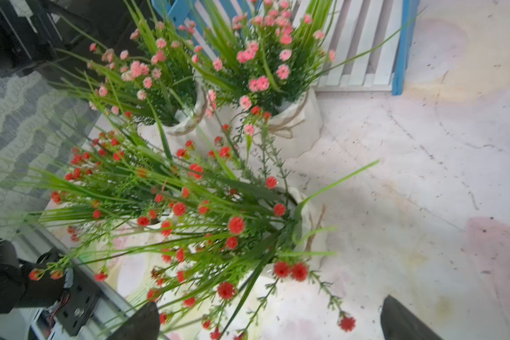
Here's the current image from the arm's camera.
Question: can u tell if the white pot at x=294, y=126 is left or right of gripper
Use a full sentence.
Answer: To line up with the white pot at x=294, y=126, the gripper must shift right.

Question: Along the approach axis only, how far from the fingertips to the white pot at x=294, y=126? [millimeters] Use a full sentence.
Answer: The remaining forward travel before the fingers are even with the white pot at x=294, y=126 is 211 mm.

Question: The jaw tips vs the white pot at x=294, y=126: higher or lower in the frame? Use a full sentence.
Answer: The jaw tips are lower in the frame.

